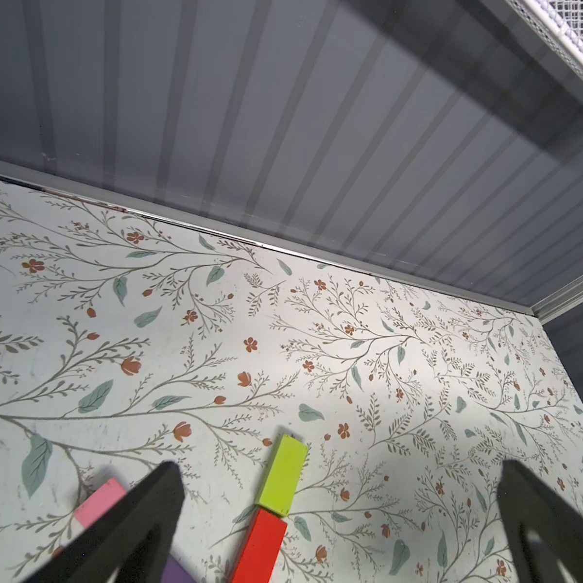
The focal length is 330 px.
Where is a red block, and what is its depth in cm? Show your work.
Pixel: (262, 529)
Opposite edges: (244, 544), (277, 556)
Apparent span = √((277 − 244)² + (556 − 544)²) = 35 px
Physical span ≈ 3.0 cm
Distance from the camera = focal length × physical span ÷ apparent span = 330 × 3.0 ÷ 35 = 28.3 cm
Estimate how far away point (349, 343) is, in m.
0.450
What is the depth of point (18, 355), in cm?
26.4
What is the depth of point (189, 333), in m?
0.346
